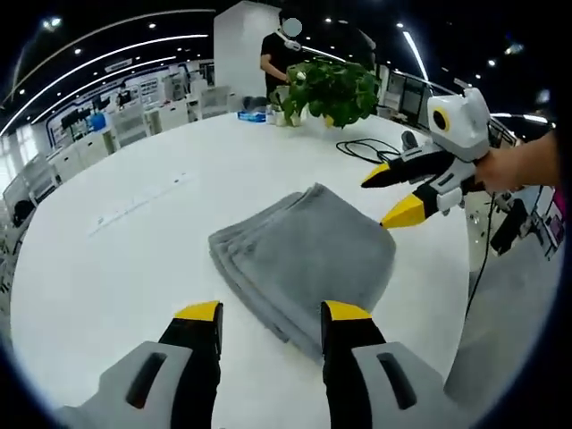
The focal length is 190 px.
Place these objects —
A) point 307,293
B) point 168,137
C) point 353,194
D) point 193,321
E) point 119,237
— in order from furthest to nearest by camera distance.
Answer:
1. point 168,137
2. point 353,194
3. point 119,237
4. point 307,293
5. point 193,321

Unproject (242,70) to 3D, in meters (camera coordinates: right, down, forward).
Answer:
(-0.623, -2.448, 2.395)

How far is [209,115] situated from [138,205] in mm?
2465

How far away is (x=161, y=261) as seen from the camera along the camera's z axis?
0.726 feet

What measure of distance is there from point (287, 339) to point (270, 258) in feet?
0.285

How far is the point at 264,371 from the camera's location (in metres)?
0.136

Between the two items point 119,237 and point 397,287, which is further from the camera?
point 119,237

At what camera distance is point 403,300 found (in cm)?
18.9

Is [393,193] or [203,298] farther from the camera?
[393,193]

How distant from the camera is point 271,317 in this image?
0.498 feet

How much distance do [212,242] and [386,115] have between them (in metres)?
3.523

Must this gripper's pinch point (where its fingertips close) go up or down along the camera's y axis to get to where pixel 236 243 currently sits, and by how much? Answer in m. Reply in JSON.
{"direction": "up", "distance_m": 0.022}

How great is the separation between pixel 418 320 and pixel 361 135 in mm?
767

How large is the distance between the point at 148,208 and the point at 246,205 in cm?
19.7

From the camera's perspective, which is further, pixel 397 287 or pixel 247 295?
pixel 397 287

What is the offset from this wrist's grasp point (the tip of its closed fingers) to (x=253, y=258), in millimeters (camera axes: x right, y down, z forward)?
(-26, -8, 70)

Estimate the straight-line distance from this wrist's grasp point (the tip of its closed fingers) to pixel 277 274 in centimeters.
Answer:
5.6

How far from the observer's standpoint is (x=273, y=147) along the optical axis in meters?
0.523

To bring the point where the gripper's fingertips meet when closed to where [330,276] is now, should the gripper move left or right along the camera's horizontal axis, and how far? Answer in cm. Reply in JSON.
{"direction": "right", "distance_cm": 5.3}

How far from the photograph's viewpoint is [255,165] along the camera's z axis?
43.2 cm

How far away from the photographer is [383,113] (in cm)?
249.5

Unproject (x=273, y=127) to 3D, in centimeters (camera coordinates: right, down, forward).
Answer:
(-2.6, -36.6, 70.6)

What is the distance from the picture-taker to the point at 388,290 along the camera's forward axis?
0.203 meters

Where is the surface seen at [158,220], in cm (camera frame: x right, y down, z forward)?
(-21.1, 0.4, 28.1)

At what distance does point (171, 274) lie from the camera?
20.8 cm

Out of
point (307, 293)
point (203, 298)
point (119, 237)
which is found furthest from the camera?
point (119, 237)

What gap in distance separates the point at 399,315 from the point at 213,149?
1.899 feet
